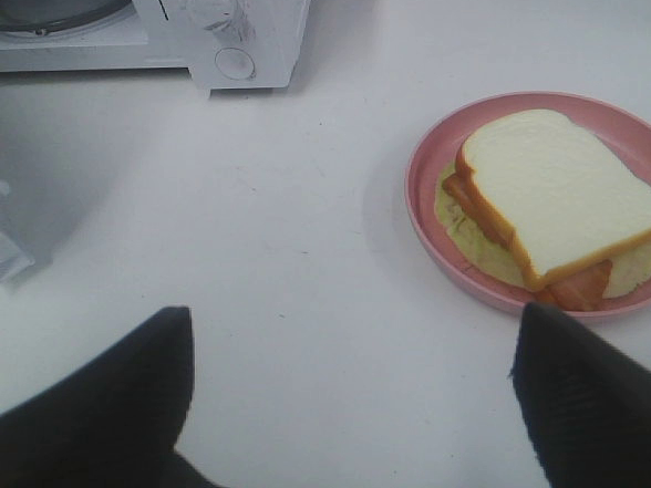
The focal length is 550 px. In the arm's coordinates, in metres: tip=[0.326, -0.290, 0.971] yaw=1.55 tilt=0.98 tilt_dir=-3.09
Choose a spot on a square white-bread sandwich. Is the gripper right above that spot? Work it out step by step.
Square white-bread sandwich: at (559, 195)
Going straight down, the gripper lands: below the image
Gap right in the image: about 0.124 m
Gap up in the image: about 0.176 m
Image right, in the arm's axes = (cos(yaw), sin(yaw)) = (cos(1.55), sin(1.55)) = (0.021, 1.000)
Image up, in the arm's axes = (-sin(yaw), cos(yaw)) = (-1.000, 0.021)
Move = gap right * image right + gap up * image up = 0.124 * (0.021, 1.000) + 0.176 * (-1.000, 0.021) = (-0.173, 0.128) m
Goal = tip + move = (0.326, -0.290) + (-0.173, 0.128) = (0.153, -0.162) m
Length of the move = sqrt((-0.173)^2 + 0.128^2) = 0.215 m
Lined up (within 0.02 m)? 0.215 >= 0.02, so no
